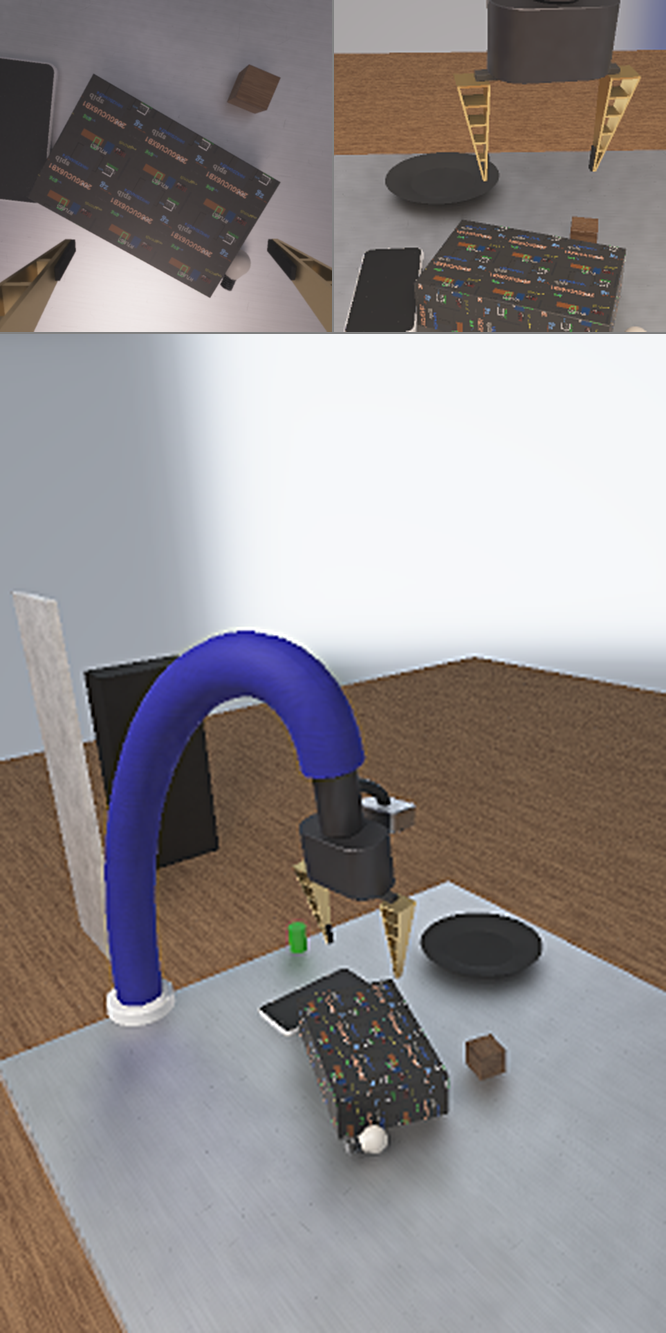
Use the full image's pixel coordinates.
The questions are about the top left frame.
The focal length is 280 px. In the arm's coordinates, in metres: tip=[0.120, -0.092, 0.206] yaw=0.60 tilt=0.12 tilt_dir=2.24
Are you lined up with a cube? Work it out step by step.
Cube: at (253, 89)
Where the gripper would land: (164, 201)
Gap right in the image ~ 0.084 m
Gap up in the image ~ 0.104 m
Image right, in the arm's axes = (cos(yaw), sin(yaw)) = (cos(0.60), sin(0.60)) = (0.825, 0.565)
Image up, in the arm's axes = (-sin(yaw), cos(yaw)) = (-0.565, 0.825)
Move = gap right * image right + gap up * image up = 0.084 * (0.825, 0.565) + 0.104 * (-0.565, 0.825) = (0.011, 0.133) m
New position = tip + move = (0.120, -0.092) + (0.011, 0.133) = (0.131, 0.041) m
Length of the move = sqrt(0.011**2 + 0.133**2) = 0.133 m
Lined up (within 0.02 m)? 0.133 >= 0.02, so no
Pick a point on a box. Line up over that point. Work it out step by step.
Box: at (152, 187)
Where the gripper would land: (164, 201)
Gap right in the image ~ -0.011 m
Gap up in the image ~ 0.012 m
Image right, in the arm's axes = (cos(yaw), sin(yaw)) = (cos(0.60), sin(0.60)) = (0.825, 0.565)
Image up, in the arm's axes = (-sin(yaw), cos(yaw)) = (-0.565, 0.825)
Move = gap right * image right + gap up * image up = -0.011 * (0.825, 0.565) + 0.012 * (-0.565, 0.825) = (-0.016, 0.004) m
New position = tip + move = (0.120, -0.092) + (-0.016, 0.004) = (0.104, -0.088) m
Length of the move = sqrt((-0.016)**2 + 0.004**2) = 0.016 m
Lined up already (within 0.02 m)? 0.016 < 0.02, so yes
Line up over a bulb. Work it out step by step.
Bulb: at (236, 270)
Where the gripper would land: (164, 201)
Gap right in the image ~ 0.076 m
Gap up in the image ~ -0.077 m
Image right, in the arm's axes = (cos(yaw), sin(yaw)) = (cos(0.60), sin(0.60)) = (0.825, 0.565)
Image up, in the arm's axes = (-sin(yaw), cos(yaw)) = (-0.565, 0.825)
Move = gap right * image right + gap up * image up = 0.076 * (0.825, 0.565) + (-0.077) * (-0.565, 0.825) = (0.106, -0.021) m
New position = tip + move = (0.120, -0.092) + (0.106, -0.021) = (0.226, -0.113) m
Length of the move = sqrt(0.106**2 + (-0.021)**2) = 0.108 m
Lined up already (within 0.02 m)? 0.108 >= 0.02, so no
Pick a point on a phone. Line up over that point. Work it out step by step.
Phone: at (16, 126)
Where the gripper would land: (164, 201)
Gap right in the image ~ -0.154 m
Gap up in the image ~ 0.068 m
Image right, in the arm's axes = (cos(yaw), sin(yaw)) = (cos(0.60), sin(0.60)) = (0.825, 0.565)
Image up, in the arm's axes = (-sin(yaw), cos(yaw)) = (-0.565, 0.825)
Move = gap right * image right + gap up * image up = -0.154 * (0.825, 0.565) + 0.068 * (-0.565, 0.825) = (-0.165, -0.031) m
New position = tip + move = (0.120, -0.092) + (-0.165, -0.031) = (-0.045, -0.123) m
Length of the move = sqrt((-0.165)**2 + (-0.031)**2) = 0.168 m
Lined up already (within 0.02 m)? 0.168 >= 0.02, so no
